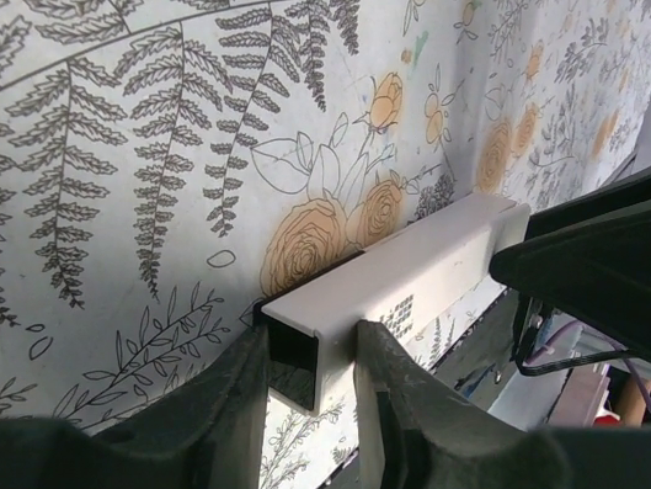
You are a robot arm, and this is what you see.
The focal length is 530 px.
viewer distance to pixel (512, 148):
28.7 centimetres
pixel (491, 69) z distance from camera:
23.1 centimetres
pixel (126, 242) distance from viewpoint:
10.8 centimetres
